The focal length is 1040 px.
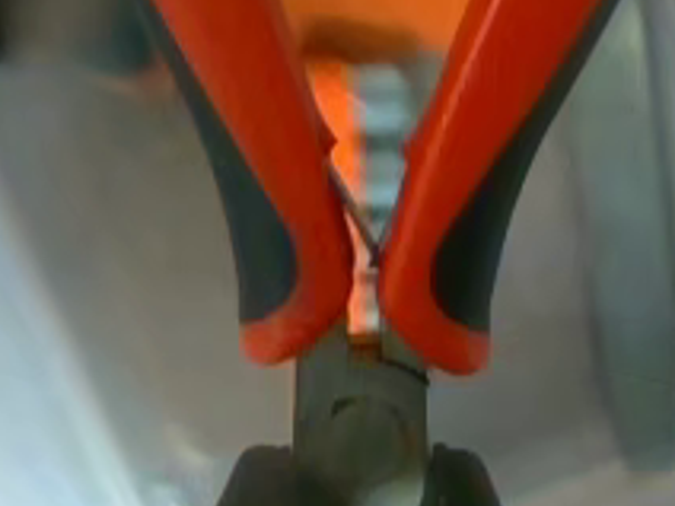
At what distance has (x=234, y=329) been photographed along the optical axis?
236 millimetres

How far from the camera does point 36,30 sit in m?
0.200

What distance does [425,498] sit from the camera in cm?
8.5

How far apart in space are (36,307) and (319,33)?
87 millimetres

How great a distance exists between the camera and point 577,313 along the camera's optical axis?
0.801 ft

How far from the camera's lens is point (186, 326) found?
23.4 cm

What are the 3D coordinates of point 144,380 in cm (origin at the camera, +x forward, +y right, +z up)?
(23.7, -4.3, -2.8)

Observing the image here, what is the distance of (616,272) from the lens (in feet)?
0.795

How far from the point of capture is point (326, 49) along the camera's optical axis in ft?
0.665

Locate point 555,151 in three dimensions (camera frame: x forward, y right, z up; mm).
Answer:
(231, 49, 23)

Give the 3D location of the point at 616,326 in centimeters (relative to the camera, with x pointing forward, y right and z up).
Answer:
(24.6, 6.6, -1.7)

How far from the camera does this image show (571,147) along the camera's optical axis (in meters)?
0.232

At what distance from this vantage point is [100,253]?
0.227m
